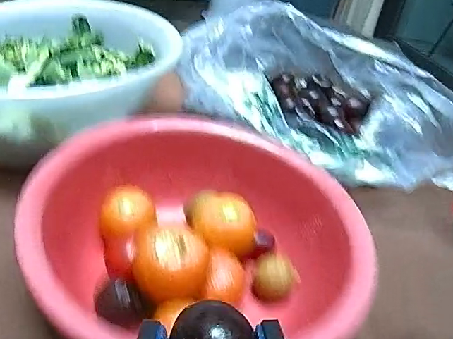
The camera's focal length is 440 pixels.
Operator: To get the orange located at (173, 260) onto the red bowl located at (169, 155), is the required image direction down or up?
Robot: up
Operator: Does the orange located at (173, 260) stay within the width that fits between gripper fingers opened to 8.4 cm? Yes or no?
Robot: yes
